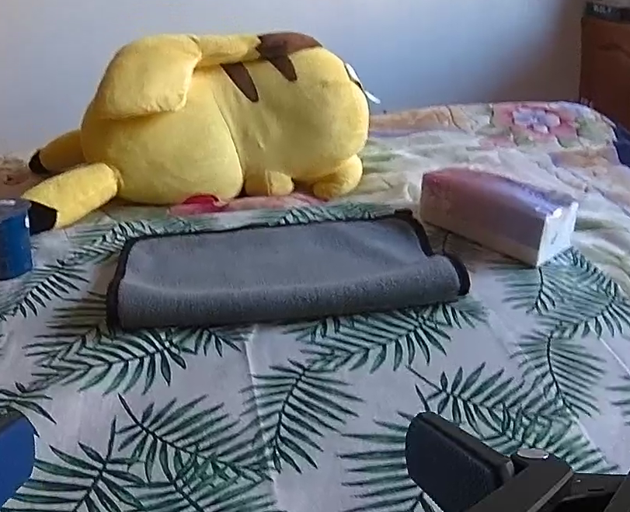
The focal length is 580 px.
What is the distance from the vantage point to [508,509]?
79mm

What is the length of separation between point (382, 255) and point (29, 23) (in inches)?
58.62

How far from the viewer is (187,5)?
5.158 ft

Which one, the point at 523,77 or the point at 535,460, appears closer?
the point at 535,460

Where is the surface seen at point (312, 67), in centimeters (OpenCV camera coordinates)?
(0.2, -24.9, 74.1)

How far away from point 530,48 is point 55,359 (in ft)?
6.135

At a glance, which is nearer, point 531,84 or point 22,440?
point 22,440

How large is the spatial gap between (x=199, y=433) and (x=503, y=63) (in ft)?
5.934

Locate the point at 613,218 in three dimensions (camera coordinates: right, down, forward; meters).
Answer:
(0.402, -0.053, 0.701)

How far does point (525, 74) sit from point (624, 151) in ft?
3.189

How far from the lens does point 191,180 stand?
2.315 ft

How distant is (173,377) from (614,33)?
1.850m

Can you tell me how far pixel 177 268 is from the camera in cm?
51.0

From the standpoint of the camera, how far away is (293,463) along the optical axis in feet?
1.028

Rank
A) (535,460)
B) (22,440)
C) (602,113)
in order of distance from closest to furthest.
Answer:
(535,460) → (22,440) → (602,113)

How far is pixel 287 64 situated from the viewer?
73.7 cm

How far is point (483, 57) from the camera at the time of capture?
1.797 m

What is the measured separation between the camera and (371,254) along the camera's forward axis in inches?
21.18

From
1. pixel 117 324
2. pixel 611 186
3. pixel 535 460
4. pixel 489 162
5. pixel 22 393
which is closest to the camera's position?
pixel 535 460

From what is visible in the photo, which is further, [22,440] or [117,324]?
[117,324]

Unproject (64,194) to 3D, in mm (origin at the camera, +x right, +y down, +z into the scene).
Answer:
(-288, -74, 627)

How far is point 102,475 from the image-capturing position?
0.974 feet

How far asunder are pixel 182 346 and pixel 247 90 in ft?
1.382
